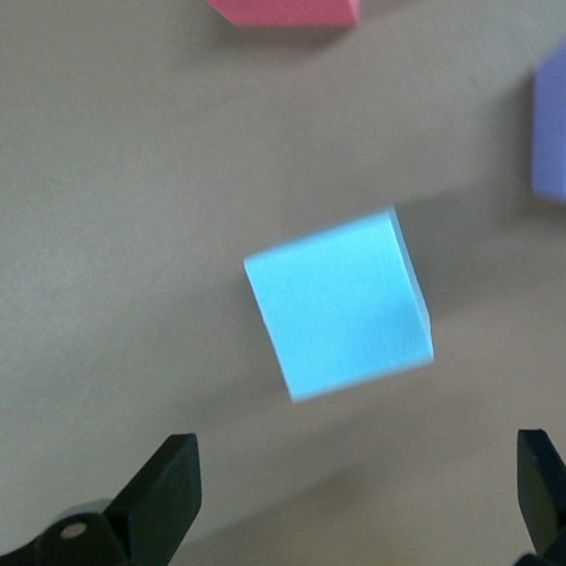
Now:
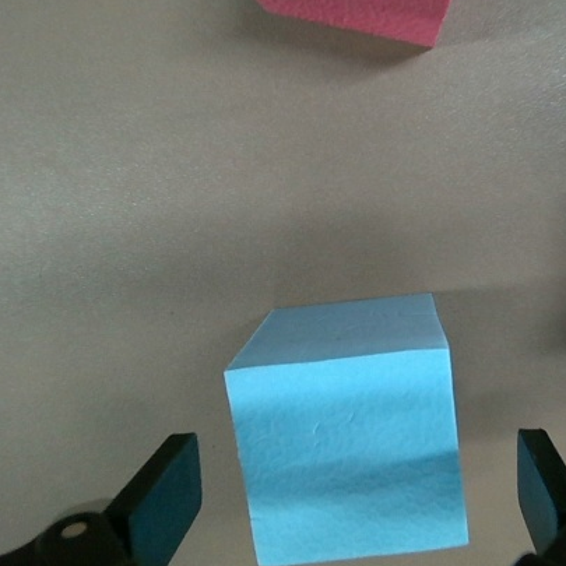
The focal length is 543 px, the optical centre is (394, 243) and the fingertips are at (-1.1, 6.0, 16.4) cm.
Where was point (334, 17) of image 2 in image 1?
[281, 18]
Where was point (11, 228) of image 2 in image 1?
[86, 218]
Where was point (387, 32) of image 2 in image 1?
[320, 21]
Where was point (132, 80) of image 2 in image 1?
[150, 94]
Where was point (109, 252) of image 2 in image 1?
[156, 222]
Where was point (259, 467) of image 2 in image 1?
[279, 324]
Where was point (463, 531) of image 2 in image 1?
[428, 352]
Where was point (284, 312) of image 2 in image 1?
[288, 238]
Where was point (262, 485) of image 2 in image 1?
[283, 339]
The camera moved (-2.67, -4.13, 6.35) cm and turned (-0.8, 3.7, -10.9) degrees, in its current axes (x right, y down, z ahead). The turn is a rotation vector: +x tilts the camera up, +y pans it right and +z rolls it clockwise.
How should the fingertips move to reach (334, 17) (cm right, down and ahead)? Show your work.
Same point in image 1: (281, 18)
Lens distortion: small
Corrected for the turn = (281, 18) rotated by (0.8, -3.7, 10.9) degrees = (290, -15)
Disparity in x = 290 - 334 = -44 px
Pixels from centre = 290 - 394 = -104 px
Depth = (focal length × move right - pixels from centre × move ahead) / disparity = (543 × (-2.67) - (-104) × 6.35) / (-44) = (-1449.81 - (-660.4)) / (-44) = -789.41 / (-44) = 17.9 cm
Right of the camera = (x - centre x) × depth / focal length = (334 - 394) × 17.9 / 543 = -2.0 cm
Down from the camera = (y - centre y) × depth / focal length = (17 - 243) × 17.9 / 543 = -7.5 cm
Offset = (right, down, depth) - fingertips = (-2.0, -7.5, 17.9) - (-1.1, 6.0, 16.4) = (-0.9, -13.5, 1.5) cm
Between the fingers? no
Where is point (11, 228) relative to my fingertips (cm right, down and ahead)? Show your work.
Same point in image 1: (86, 218)
Lens distortion: small
Corrected for the turn = (86, 218) rotated by (0.8, -3.7, 10.9) degrees = (49, 146)
Disparity in y = 146 - 228 = -82 px
Pixels from centre = 146 - 243 = -97 px
Depth = (focal length × move down - pixels from centre × move ahead) / disparity = (543 × (-4.13) - (-97) × 6.35) / (-82) = (-2242.59 - (-615.95)) / (-82) = -1626.64 / (-82) = 19.8 cm
Right of the camera = (x - centre x) × depth / focal length = (11 - 394) × 19.8 / 543 = -14.0 cm
Down from the camera = (y - centre y) × depth / focal length = (228 - 243) × 19.8 / 543 = -0.5 cm
Offset = (right, down, depth) - fingertips = (-14.0, -0.5, 19.8) - (-1.1, 6.0, 16.4) = (-12.9, -6.5, 3.4) cm
Between the fingers? no
